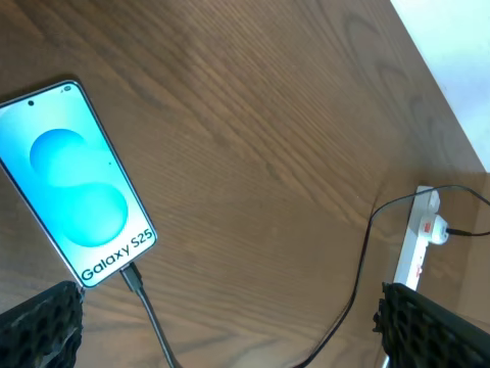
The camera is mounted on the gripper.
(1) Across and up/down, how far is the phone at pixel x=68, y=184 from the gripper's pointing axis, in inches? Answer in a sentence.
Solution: Aligning the claw with the phone at pixel x=68, y=184 in the gripper's frame takes 4.5in to the left and 1.3in down.
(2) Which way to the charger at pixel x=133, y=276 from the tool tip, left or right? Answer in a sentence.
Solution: Relative to the end effector, the charger at pixel x=133, y=276 falls on the left.
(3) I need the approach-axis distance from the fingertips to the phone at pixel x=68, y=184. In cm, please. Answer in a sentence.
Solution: The remaining forward travel before the fingers are even with the phone at pixel x=68, y=184 is 14.3cm.
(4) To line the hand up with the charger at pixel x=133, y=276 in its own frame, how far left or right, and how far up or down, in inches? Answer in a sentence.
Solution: The alignment correction needed for the charger at pixel x=133, y=276 in gripper coordinates is 3.2in to the left and 4.8in down.
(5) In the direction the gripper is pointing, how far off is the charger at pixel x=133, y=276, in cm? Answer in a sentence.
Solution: The axial distance from the jaws to the charger at pixel x=133, y=276 is 14.9cm.
